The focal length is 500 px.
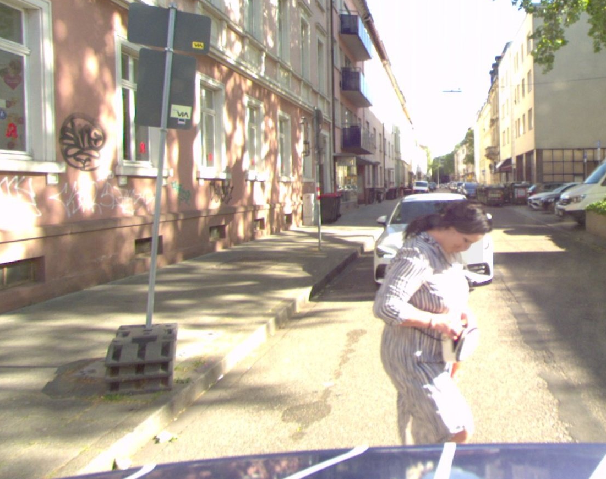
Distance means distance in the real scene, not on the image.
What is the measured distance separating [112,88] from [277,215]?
7485 millimetres

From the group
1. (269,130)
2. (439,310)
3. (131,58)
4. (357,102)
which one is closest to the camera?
(439,310)

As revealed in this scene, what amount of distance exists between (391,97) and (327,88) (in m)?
29.2

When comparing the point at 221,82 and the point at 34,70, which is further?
the point at 221,82

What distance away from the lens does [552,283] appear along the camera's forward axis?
25.3 ft

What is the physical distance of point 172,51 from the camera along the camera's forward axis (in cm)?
446

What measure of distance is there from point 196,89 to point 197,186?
1.94 m

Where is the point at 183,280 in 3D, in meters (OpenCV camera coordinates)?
(-1.71, 0.61, 8.96)

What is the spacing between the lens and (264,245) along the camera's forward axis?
13.3 metres

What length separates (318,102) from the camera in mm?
20017

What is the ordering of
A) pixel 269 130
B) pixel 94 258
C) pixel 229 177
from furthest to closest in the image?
pixel 269 130 → pixel 229 177 → pixel 94 258

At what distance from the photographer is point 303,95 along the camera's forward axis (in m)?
18.1

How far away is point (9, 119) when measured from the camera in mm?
7084

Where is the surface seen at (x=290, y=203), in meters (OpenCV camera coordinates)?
(-0.20, -1.16, 16.59)

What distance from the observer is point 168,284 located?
28.7ft

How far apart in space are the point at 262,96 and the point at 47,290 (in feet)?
27.8

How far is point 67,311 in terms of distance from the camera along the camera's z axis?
282 inches

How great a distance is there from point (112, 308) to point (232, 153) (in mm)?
5867

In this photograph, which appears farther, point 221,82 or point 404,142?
point 404,142

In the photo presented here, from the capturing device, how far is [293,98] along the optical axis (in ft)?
54.0

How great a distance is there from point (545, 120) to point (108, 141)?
30420mm

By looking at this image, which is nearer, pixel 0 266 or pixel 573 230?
pixel 0 266

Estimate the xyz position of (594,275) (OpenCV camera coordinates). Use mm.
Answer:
(5221, 708, 8096)
